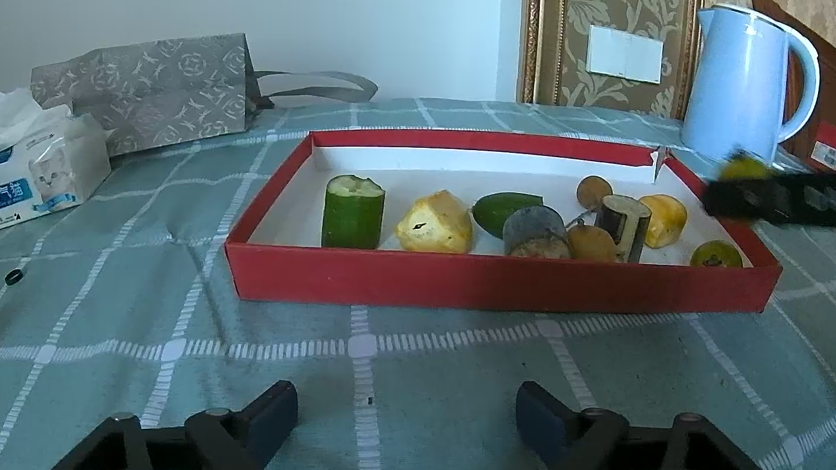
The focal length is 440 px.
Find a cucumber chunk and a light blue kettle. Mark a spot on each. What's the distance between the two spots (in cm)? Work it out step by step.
Cucumber chunk: pixel (352, 210), depth: about 23.0 cm
Light blue kettle: pixel (745, 82), depth: about 40.6 cm
Offset across the image: about 54.2 cm
Depth offset = 40.6 - 23.0 = 17.6 cm
Distance = sqrt(offset across the image^2 + depth offset^2) = sqrt(54.2^2 + 17.6^2) = 57.0 cm
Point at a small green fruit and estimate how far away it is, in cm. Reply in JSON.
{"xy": [716, 254], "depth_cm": 20.3}
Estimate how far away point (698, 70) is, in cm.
46.5
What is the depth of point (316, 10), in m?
0.63
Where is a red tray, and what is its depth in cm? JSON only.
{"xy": [470, 279], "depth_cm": 19.6}
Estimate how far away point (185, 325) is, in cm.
19.7
